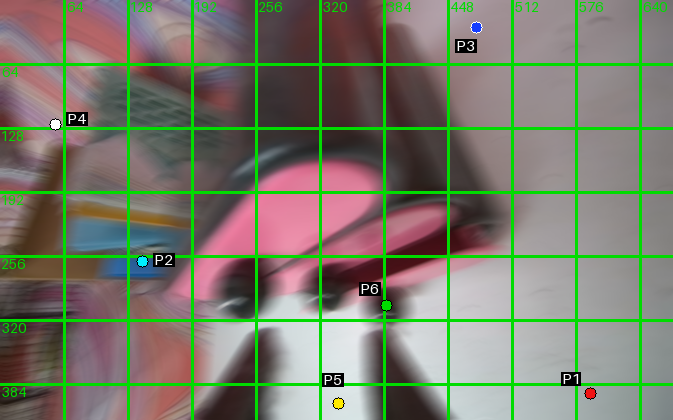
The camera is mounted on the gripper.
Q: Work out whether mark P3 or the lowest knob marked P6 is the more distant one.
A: Mark P3
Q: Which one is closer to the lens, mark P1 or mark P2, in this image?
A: Mark P1
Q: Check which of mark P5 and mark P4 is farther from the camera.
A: Mark P4
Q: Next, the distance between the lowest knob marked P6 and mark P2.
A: 18.1 inches
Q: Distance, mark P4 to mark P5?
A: 27.4 inches
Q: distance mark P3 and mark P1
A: 10.5 inches
